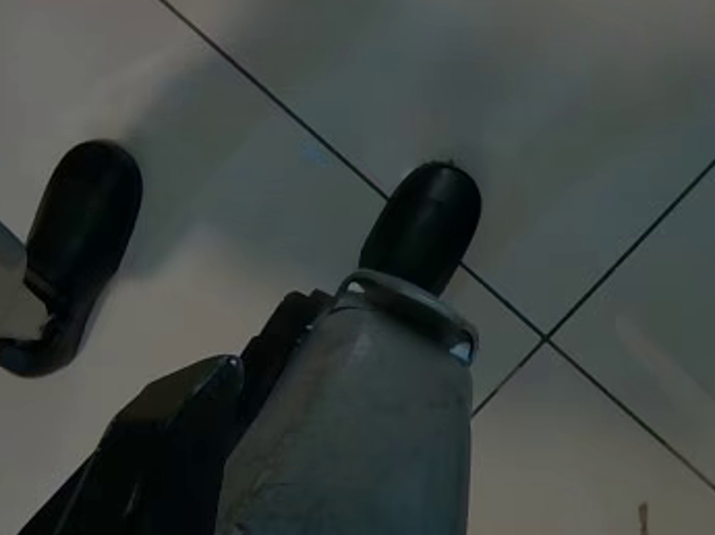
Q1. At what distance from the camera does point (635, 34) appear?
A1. 22.7 in

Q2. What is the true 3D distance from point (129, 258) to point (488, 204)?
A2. 10.8 in

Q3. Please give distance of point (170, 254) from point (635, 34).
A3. 14.8 in

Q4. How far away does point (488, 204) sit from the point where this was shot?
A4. 24.1 in

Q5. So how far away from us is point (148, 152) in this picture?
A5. 24.9 in

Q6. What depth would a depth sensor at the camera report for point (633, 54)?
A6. 22.8 in

